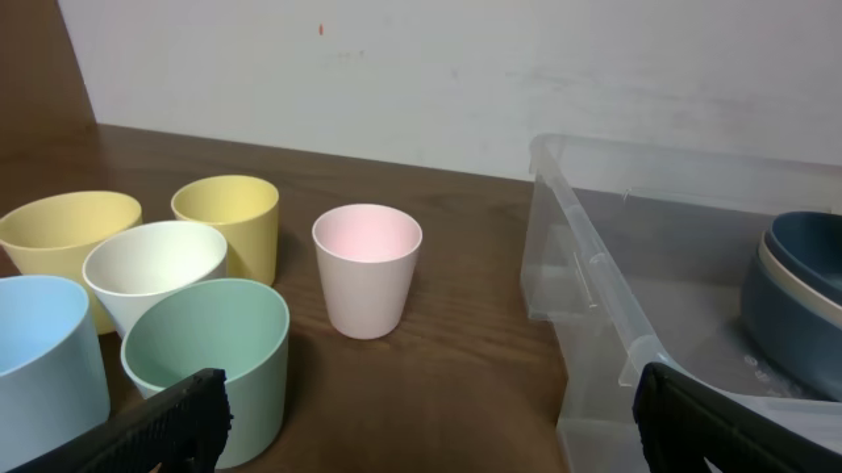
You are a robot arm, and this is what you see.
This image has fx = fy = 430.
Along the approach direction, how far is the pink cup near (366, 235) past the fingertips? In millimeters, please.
237 mm
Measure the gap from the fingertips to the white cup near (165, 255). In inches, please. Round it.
10 in
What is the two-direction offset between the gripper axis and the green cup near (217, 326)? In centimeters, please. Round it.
12 cm left; 9 cm down
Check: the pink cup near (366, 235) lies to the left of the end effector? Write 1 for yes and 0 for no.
1
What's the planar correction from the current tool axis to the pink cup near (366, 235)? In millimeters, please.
46 mm left; 77 mm down
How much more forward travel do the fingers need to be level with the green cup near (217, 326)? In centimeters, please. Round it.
13 cm
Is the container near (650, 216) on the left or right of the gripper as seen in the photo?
right
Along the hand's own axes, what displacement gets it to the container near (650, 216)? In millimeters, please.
207 mm right; 81 mm down; 287 mm forward
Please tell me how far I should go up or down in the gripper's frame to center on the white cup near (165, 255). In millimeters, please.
67 mm down
